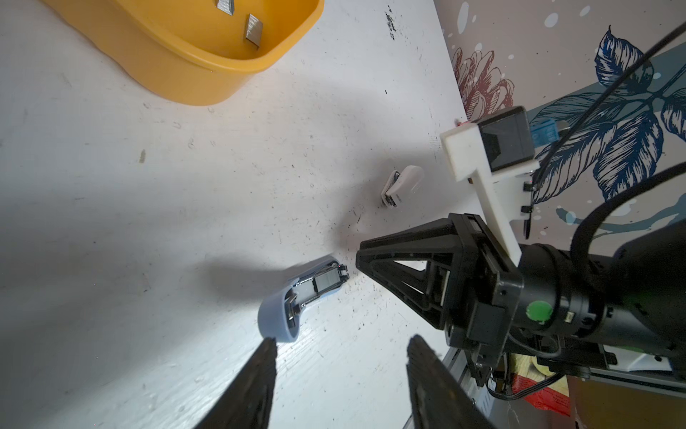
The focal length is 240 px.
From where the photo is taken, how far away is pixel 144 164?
0.146m

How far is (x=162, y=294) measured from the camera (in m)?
0.140

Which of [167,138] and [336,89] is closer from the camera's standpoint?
[167,138]

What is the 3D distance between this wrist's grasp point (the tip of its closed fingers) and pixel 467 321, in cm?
10.4

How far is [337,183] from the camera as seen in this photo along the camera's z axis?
0.253 meters

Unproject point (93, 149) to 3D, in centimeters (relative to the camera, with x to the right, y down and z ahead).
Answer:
(-13.5, -3.0, 13.1)

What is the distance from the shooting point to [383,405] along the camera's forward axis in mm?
236

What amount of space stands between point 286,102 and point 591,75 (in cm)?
63.5

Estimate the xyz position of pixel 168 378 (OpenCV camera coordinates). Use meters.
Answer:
(-0.096, 0.088, 0.134)

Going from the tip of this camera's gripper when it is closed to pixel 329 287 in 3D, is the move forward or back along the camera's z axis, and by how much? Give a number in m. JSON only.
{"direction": "forward", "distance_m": 0.104}

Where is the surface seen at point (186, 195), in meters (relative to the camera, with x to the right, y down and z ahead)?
(-0.101, -0.008, 0.157)

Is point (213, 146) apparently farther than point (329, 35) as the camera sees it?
No

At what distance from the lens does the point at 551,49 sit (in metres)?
0.520

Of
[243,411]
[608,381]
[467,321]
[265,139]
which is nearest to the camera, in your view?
[243,411]

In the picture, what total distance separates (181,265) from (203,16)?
0.574 feet

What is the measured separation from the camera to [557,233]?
1.902ft

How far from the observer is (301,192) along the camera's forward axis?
0.219 metres

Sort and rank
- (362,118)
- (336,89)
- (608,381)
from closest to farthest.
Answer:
(336,89)
(362,118)
(608,381)

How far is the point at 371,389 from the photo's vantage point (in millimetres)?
231

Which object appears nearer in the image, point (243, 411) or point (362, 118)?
point (243, 411)

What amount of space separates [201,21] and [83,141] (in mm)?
119

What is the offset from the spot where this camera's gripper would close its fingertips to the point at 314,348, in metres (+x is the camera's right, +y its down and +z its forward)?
(-0.021, 0.057, 0.105)

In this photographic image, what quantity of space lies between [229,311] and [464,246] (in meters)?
0.162

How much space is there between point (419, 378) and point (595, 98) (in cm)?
69.0

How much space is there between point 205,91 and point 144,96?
4.1 centimetres

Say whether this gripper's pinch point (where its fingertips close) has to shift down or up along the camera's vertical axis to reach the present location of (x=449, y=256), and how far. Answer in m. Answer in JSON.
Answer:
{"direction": "up", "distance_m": 0.020}

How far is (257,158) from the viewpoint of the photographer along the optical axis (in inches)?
7.75
